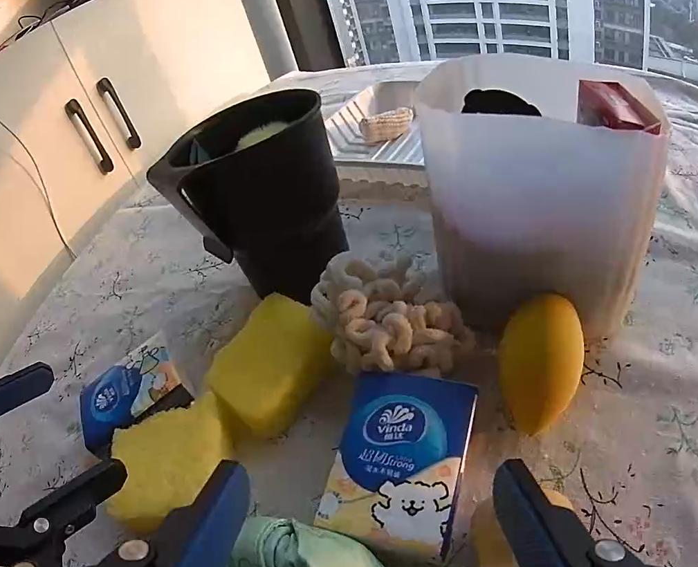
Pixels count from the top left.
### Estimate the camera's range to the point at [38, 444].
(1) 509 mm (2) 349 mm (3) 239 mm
(3) 239 mm

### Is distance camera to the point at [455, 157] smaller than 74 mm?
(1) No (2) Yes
(1) No

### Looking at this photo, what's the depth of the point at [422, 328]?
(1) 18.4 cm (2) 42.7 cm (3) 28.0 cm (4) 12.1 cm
(1) 18.4 cm

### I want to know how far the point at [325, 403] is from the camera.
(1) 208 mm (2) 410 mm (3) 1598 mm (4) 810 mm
(1) 208 mm

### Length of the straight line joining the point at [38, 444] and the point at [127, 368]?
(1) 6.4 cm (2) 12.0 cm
(2) 12.0 cm

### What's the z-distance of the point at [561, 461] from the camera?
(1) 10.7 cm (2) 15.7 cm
(2) 15.7 cm

